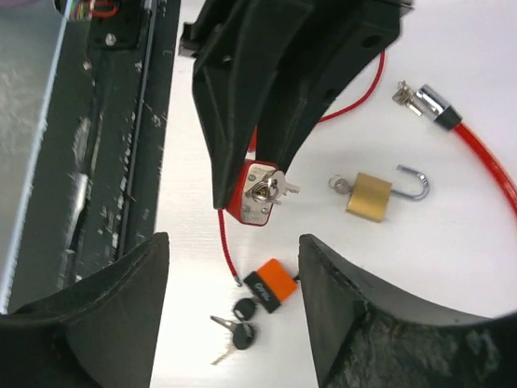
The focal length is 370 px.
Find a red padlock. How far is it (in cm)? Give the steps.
Position in the image: (251, 212)
Edges: (244, 223), (263, 162)
Size in pixels = sqrt((263 - 244)^2 + (223 - 162)^2) = 64 px
Actual size: about 3.3 cm
Distance = focal length * actual size / size in pixels = 370 * 3.3 / 64 = 19.1 cm
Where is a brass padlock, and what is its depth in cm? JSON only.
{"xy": [372, 193], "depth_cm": 40.9}
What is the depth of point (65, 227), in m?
0.43
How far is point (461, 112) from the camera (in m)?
0.45
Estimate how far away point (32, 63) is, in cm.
50.7
